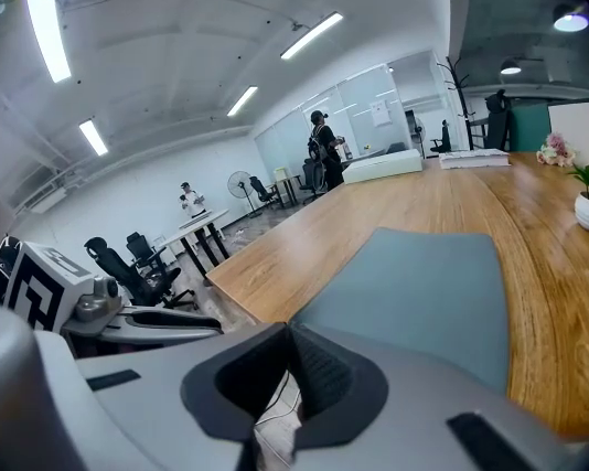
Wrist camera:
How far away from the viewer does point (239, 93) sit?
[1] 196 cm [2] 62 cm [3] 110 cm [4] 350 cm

4

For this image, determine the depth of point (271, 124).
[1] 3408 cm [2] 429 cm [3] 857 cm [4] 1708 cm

2

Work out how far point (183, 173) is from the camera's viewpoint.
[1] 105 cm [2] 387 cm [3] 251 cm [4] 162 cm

2

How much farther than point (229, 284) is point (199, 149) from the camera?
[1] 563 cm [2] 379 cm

2

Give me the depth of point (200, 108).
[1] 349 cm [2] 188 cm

1

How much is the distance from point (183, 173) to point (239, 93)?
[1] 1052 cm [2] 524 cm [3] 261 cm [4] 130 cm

3

